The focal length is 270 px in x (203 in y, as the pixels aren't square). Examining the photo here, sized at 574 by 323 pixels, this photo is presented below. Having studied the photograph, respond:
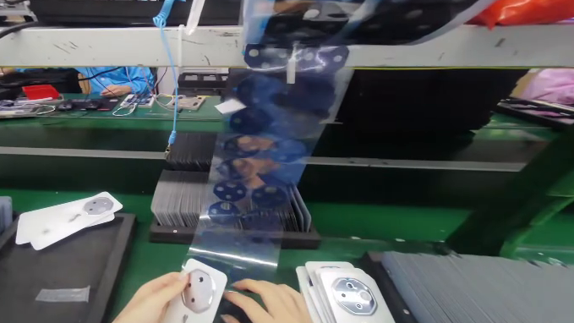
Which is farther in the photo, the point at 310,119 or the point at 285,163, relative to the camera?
the point at 285,163

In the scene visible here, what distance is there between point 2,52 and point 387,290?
2.142ft

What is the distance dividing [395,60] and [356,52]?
4.7cm

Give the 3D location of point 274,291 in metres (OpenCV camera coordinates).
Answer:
(-0.019, 0.195, 0.342)

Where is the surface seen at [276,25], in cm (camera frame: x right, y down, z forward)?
(-0.6, -11.8, 17.7)

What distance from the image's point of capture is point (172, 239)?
0.477 meters

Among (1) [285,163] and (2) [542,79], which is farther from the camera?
(2) [542,79]

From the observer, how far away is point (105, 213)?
451mm

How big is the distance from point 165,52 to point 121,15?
7.8 cm

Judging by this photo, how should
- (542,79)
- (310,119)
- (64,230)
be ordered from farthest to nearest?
(542,79)
(64,230)
(310,119)

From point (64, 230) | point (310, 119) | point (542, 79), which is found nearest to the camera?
point (310, 119)

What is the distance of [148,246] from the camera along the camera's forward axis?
466 millimetres

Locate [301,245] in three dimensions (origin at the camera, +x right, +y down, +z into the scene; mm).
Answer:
(18, 196, 542)

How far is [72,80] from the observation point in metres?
1.441

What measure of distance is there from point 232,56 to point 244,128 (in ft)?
0.368

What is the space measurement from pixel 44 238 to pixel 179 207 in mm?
244

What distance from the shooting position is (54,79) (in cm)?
134.2

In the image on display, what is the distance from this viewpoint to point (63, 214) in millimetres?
426

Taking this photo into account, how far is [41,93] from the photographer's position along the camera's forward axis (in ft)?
3.049

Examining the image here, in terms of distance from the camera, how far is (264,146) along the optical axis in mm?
366

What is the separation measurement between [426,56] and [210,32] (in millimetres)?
227

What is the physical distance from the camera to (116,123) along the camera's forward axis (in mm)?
980
